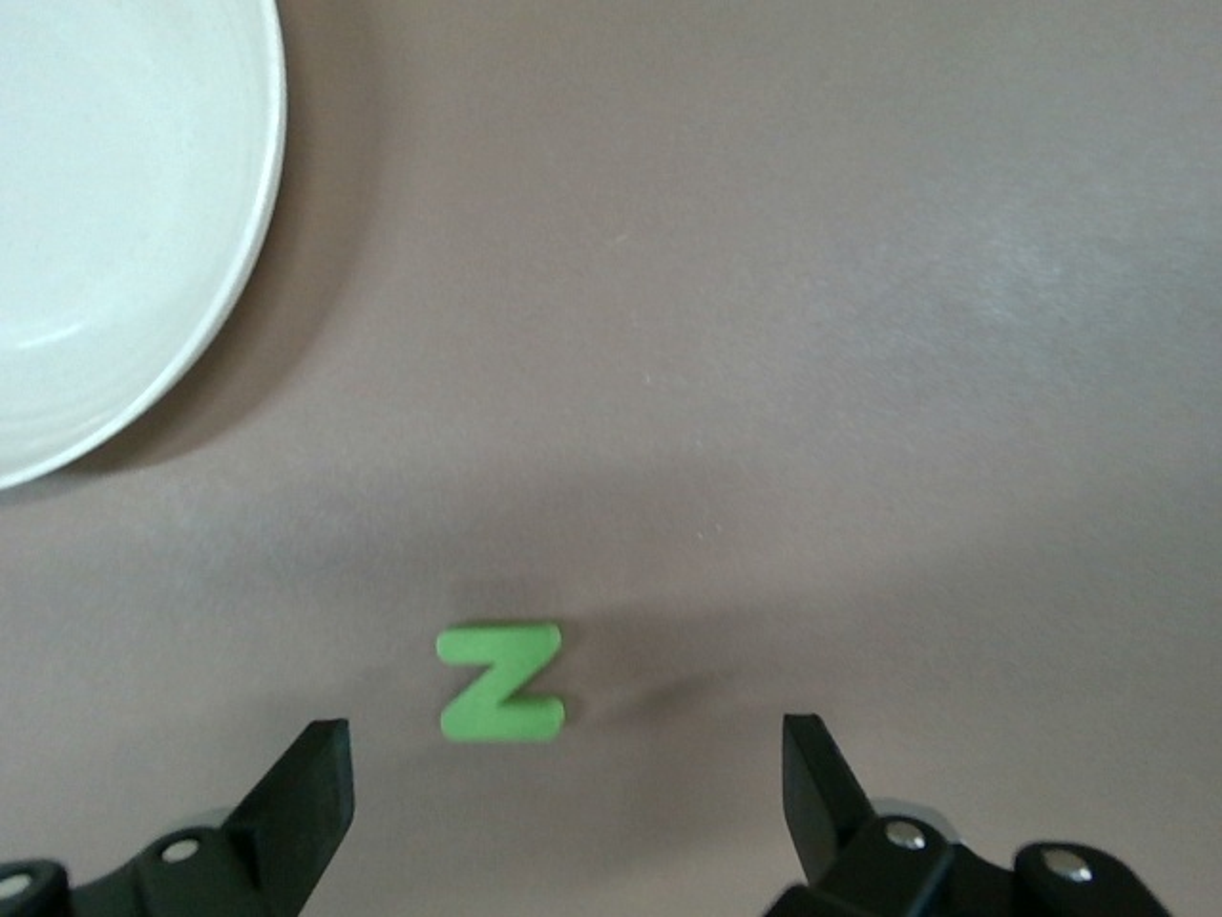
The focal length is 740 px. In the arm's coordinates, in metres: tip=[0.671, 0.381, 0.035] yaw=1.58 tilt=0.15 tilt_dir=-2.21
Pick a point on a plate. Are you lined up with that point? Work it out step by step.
Plate: pixel (142, 106)
Spot straight below the gripper: (590, 679)
Gap right in the picture ≈ -0.120 m
Gap up in the picture ≈ 0.157 m
Picture right, in the arm's axes = (cos(yaw), sin(yaw)) = (cos(1.58), sin(1.58)) = (-0.009, 1.000)
Picture up, in the arm's axes = (-sin(yaw), cos(yaw)) = (-1.000, -0.009)
Move = gap right × picture right + gap up × picture up = -0.120 × (-0.009, 1.000) + 0.157 × (-1.000, -0.009) = (-0.156, -0.121) m
Target = tip + move = (0.671, 0.381) + (-0.156, -0.121) = (0.515, 0.260) m
Length of the move = √((-0.156)² + (-0.121)²) = 0.197 m
Lined up (within 0.02 m)? 0.197 ≥ 0.02, so no
